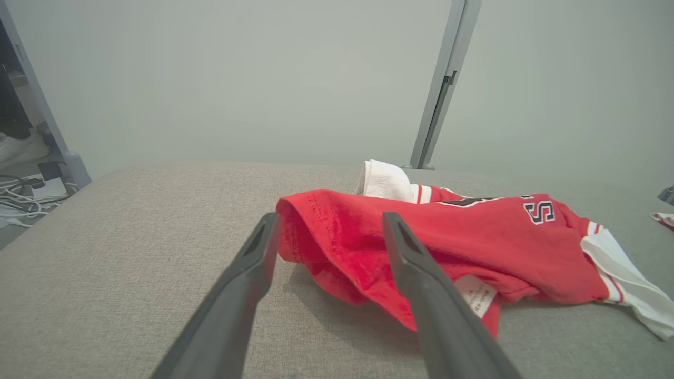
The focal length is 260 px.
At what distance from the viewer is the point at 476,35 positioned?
608 mm

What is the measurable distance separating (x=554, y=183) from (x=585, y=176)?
578 millimetres

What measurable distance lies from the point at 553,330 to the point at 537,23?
729mm

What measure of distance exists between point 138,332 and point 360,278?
174mm

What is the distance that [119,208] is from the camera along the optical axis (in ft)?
1.026

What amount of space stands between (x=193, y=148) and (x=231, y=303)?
0.758 meters

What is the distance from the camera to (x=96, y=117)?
0.634 m

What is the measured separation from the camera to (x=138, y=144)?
0.683m

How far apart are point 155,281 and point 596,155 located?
47.20 inches

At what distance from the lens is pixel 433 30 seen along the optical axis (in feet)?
1.949

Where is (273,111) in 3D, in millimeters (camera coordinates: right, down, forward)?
(-167, -234, 667)

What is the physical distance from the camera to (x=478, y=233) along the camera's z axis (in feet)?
0.678

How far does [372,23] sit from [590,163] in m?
0.859

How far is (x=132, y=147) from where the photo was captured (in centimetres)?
68.7

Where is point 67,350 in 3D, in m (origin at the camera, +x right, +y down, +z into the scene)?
(-0.195, 0.108, 0.173)

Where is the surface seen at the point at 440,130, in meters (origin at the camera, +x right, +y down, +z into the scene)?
(0.297, -0.204, 0.743)

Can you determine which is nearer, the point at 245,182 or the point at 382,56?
the point at 245,182

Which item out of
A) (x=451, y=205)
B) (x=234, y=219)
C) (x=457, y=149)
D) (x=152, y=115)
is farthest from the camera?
(x=457, y=149)

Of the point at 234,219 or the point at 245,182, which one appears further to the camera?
the point at 245,182

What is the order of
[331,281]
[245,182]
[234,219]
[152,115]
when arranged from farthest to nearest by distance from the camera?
[152,115], [245,182], [234,219], [331,281]

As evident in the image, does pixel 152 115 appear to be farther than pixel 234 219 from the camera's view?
Yes

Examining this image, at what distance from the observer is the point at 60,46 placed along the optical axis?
0.538 m

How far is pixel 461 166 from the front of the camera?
811mm
